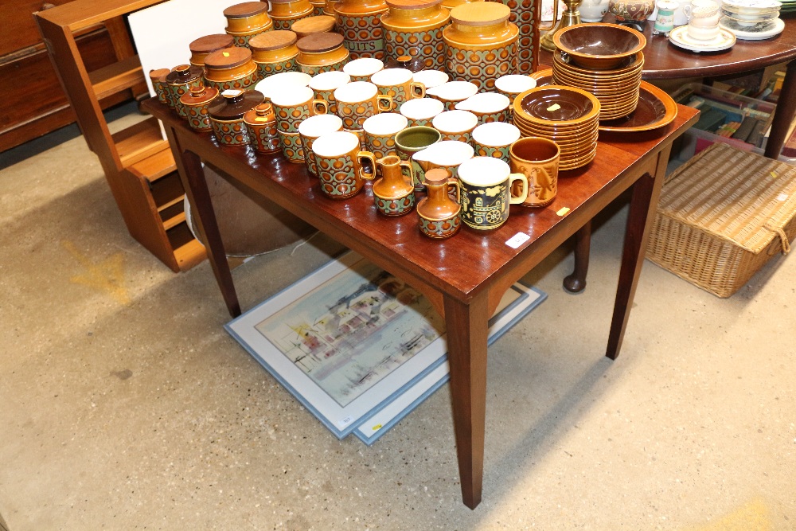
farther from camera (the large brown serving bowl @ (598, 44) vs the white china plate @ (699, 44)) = the white china plate
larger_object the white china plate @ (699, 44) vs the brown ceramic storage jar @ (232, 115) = the white china plate
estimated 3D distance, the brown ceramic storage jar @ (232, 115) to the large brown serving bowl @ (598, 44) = 2.1 ft
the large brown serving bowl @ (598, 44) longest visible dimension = 0.5 ft
